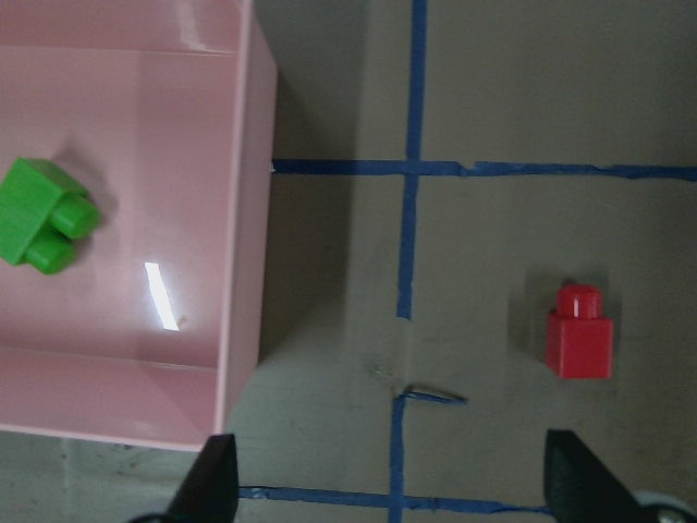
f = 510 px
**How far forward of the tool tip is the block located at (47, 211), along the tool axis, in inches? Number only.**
6.9

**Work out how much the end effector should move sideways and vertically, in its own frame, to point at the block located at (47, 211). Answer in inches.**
left 8.2, up 2.8

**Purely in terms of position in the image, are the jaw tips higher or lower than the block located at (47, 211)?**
lower

